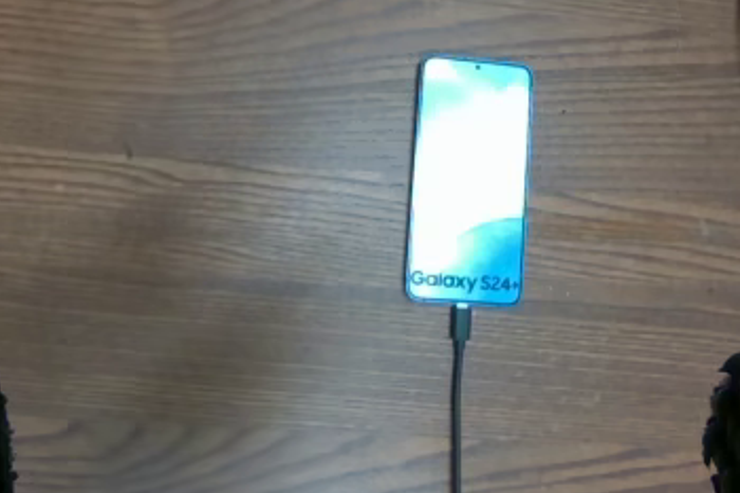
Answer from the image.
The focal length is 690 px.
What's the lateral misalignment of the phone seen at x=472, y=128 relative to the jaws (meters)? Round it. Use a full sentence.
To line the gripper up with the phone seen at x=472, y=128, it needs to move 0.09m to the right.
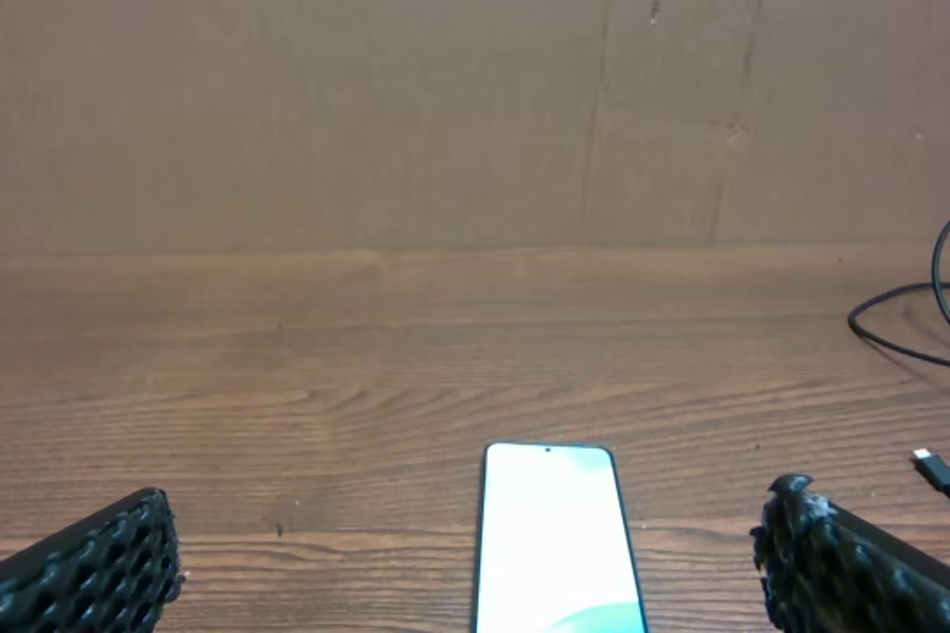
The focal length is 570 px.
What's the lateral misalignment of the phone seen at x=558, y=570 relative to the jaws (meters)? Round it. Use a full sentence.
To line the gripper up with the phone seen at x=558, y=570, it needs to move 0.05m to the right.
